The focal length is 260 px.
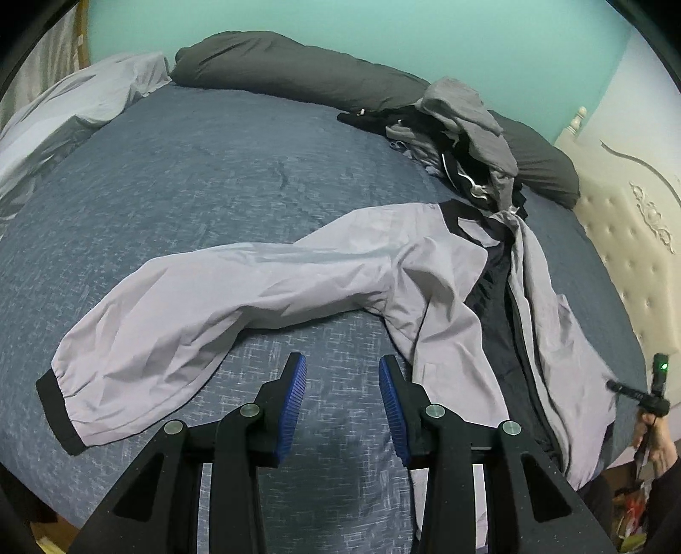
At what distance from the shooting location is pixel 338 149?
0.538 meters

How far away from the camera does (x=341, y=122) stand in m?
0.646

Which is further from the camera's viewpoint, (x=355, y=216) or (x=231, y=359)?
(x=355, y=216)

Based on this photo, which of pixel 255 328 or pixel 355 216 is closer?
pixel 255 328

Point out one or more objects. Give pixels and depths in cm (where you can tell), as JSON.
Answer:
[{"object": "pale duvet", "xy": [72, 111]}, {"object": "cream padded headboard", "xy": [630, 239]}, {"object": "light grey jacket", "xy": [298, 281], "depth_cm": 26.2}, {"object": "long dark pillow", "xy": [298, 73], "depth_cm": 63.2}, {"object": "black cuff", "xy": [55, 405]}, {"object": "blue bed sheet", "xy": [191, 179], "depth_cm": 36.1}]

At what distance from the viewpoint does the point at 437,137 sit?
23.06 inches

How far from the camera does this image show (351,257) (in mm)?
322

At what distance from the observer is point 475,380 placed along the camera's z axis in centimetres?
28.5

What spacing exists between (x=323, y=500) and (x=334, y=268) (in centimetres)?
24.8

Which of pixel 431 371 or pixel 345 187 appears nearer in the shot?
pixel 431 371

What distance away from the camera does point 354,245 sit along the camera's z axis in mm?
357

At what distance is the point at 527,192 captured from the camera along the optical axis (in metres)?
0.819

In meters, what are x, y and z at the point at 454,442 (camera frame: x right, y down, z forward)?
(0.032, 0.043, 0.059)

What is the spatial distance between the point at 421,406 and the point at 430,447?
19 millimetres

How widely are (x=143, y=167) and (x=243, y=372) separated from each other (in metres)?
0.422

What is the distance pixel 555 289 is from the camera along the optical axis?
49.8cm

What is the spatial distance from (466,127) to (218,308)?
0.639m

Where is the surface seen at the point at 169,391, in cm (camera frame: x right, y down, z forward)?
(-16.7, 10.2, 20.1)
